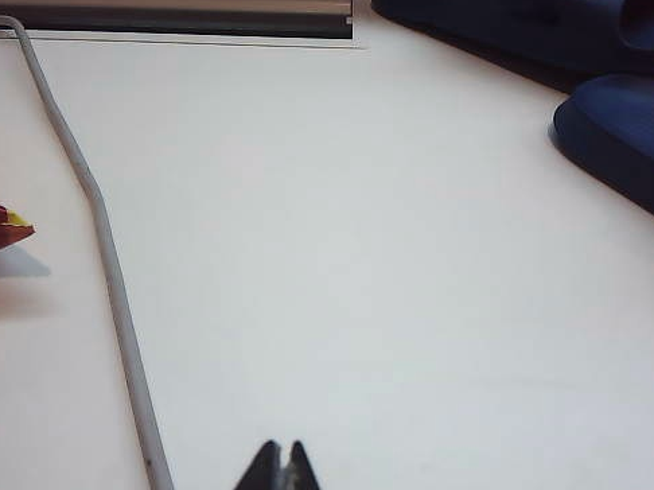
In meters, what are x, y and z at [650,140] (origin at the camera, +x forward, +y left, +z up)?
(0.321, -0.171, 0.055)

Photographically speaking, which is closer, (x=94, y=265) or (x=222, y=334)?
(x=222, y=334)

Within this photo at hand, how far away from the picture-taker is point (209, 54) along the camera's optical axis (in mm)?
462

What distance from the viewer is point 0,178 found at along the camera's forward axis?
33.7 centimetres

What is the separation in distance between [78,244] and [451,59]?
0.303 m

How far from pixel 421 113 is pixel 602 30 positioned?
0.410 ft

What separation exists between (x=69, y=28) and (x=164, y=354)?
0.365 m

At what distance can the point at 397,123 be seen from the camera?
38.8 cm

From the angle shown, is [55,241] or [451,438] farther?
[55,241]

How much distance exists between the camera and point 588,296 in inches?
10.83

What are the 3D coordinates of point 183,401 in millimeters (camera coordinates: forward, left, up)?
(232, 53, -58)

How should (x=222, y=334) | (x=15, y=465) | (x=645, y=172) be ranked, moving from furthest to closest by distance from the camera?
1. (x=645, y=172)
2. (x=222, y=334)
3. (x=15, y=465)

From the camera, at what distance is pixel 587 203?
326 millimetres

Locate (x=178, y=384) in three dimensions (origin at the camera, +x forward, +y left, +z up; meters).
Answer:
(0.238, 0.057, -0.053)

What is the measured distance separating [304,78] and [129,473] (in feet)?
0.982

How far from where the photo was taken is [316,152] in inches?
14.20

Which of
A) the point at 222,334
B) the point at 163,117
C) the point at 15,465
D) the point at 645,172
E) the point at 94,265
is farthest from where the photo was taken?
the point at 163,117

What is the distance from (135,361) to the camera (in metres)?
0.243

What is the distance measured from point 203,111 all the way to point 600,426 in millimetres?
292

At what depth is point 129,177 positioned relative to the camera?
33.9 centimetres

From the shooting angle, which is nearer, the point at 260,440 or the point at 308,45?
the point at 260,440

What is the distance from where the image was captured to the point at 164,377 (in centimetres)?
24.0

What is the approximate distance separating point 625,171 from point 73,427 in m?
0.290
